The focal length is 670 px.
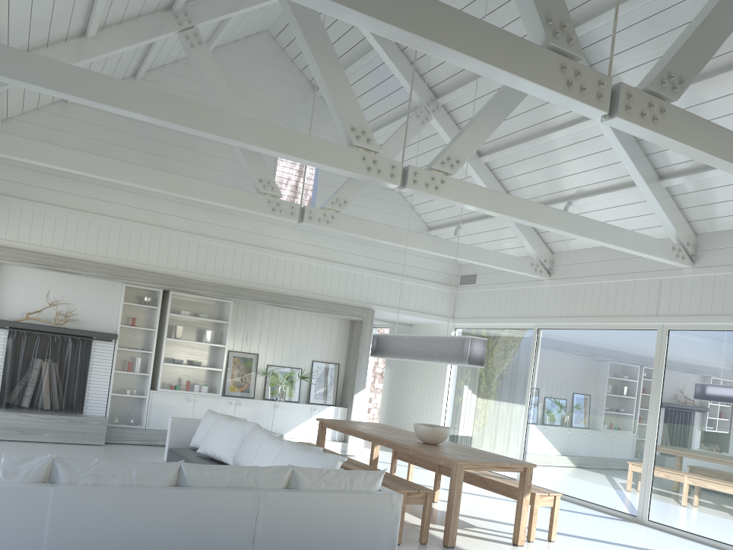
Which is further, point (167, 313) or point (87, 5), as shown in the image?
point (167, 313)

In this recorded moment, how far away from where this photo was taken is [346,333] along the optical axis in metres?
11.2

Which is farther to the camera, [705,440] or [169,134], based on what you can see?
[169,134]

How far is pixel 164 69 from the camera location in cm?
976

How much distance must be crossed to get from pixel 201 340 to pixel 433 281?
410 centimetres

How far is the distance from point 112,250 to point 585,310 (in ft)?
21.4

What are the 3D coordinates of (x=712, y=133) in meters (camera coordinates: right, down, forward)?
(2.22, -0.90, 4.47)

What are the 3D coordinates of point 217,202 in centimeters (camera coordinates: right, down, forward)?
(-167, -80, 763)

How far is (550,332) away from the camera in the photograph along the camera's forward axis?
977 centimetres

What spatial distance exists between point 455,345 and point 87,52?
477 cm

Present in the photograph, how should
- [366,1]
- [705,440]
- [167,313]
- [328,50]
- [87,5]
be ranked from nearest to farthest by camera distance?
[366,1], [328,50], [87,5], [705,440], [167,313]

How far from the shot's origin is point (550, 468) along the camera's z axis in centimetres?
924

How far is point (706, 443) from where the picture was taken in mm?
7336

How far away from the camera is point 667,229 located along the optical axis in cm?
787

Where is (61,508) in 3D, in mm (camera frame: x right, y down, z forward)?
(-1700, 1297, 3601)

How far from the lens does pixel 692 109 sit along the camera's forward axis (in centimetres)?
687

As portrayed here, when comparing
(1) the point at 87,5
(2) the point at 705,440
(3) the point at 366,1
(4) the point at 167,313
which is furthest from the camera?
(4) the point at 167,313

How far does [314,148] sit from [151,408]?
17.7ft

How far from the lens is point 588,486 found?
8604 mm

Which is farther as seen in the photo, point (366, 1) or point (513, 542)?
point (513, 542)

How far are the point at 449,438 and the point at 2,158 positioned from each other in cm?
794

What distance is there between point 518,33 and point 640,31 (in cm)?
137

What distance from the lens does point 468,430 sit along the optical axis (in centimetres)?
1106
